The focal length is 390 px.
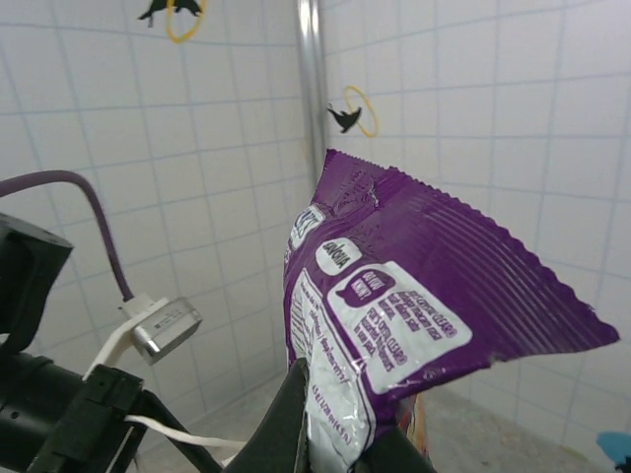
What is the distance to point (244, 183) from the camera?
0.700 meters

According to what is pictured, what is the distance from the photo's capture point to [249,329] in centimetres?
77.3

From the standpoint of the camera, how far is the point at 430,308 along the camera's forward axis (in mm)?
63

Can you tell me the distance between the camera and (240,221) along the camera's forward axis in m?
0.711

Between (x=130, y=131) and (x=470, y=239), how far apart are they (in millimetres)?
596

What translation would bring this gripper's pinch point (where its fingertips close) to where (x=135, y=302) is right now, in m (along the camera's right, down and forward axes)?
(-0.136, 0.013, 0.185)

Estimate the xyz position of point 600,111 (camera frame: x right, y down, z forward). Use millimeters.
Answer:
(326, -145, 442)

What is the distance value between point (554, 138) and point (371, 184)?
0.493 metres

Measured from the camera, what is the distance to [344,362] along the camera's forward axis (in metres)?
0.067

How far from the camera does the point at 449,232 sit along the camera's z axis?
2.80 inches

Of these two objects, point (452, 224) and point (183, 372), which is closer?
point (452, 224)

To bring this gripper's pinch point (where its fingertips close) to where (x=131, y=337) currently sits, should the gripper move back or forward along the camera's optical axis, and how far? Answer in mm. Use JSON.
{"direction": "forward", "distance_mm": 162}

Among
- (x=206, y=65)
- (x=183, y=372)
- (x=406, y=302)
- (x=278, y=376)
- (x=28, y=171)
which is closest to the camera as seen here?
(x=406, y=302)

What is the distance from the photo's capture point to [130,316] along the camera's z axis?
27.0cm

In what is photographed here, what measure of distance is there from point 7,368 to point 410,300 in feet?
0.842

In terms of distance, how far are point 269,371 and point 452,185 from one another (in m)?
0.537

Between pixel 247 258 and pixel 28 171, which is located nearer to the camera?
pixel 28 171

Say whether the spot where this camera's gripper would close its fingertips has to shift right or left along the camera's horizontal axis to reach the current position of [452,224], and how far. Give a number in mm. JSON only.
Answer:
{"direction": "right", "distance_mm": 23}

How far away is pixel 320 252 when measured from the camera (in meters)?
0.087

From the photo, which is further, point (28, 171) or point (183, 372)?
point (183, 372)

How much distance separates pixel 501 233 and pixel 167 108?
61.5 cm

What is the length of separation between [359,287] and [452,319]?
0.74 inches

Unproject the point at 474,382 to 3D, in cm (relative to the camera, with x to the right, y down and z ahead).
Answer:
(27.2, 25.5, 67.0)

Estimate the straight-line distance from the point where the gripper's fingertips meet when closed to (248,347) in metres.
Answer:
0.725

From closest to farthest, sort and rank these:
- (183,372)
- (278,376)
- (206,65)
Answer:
(206,65) → (183,372) → (278,376)

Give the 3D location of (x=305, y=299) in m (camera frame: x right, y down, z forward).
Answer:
(-0.003, 0.013, 0.083)

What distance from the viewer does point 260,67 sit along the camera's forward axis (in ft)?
2.222
